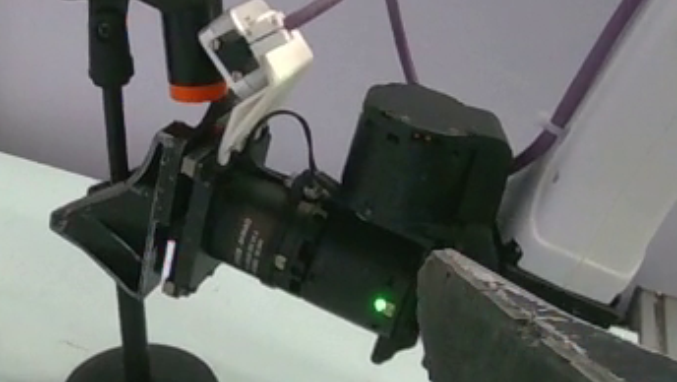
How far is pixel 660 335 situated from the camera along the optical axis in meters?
0.751

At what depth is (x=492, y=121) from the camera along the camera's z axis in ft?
1.372

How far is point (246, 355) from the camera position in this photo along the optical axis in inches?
25.22

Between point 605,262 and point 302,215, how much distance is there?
13.8 centimetres

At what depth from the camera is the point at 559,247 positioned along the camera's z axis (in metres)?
0.402

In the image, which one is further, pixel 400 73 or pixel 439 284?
pixel 400 73

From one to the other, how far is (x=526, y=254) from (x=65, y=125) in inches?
25.36

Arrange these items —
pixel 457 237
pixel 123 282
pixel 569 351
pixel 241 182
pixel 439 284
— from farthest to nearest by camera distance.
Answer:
pixel 123 282 > pixel 241 182 > pixel 457 237 > pixel 439 284 > pixel 569 351

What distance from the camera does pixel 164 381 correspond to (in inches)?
22.58

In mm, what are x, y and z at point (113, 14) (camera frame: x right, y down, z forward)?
(-117, -91, 423)

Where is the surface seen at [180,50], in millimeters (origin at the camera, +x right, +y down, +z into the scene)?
(-83, -73, 431)

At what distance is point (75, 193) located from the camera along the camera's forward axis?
0.818 meters

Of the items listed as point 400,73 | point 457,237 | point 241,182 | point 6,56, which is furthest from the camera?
point 6,56

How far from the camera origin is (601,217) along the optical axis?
39.7cm

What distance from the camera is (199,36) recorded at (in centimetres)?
41.2

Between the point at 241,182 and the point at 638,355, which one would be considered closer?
the point at 638,355

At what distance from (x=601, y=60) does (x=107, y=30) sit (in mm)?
236

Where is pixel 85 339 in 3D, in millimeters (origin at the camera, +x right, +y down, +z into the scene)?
(-192, 113, 622)

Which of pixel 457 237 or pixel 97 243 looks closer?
pixel 457 237

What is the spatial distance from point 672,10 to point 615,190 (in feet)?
0.255

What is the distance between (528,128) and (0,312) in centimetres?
47.2

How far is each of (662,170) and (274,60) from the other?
0.580ft

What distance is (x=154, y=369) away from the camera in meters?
0.580
